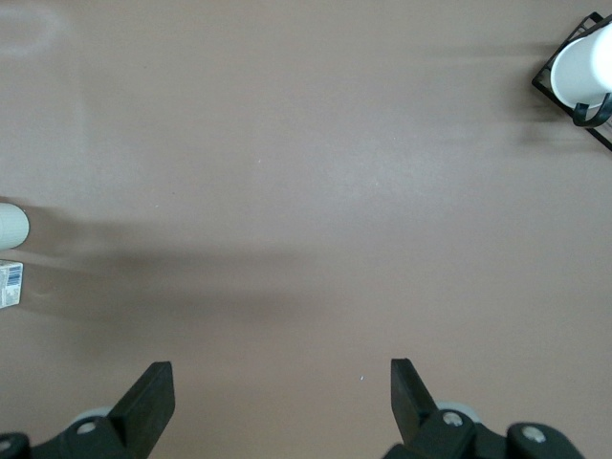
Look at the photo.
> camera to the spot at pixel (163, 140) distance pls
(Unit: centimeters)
59.9 centimeters
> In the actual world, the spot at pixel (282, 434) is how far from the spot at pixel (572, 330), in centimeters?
51.2 centimeters
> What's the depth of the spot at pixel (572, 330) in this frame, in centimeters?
59.9 centimeters
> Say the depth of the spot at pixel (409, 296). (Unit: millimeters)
605 millimeters
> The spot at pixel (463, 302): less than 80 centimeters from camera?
yes
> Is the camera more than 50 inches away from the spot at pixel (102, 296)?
no
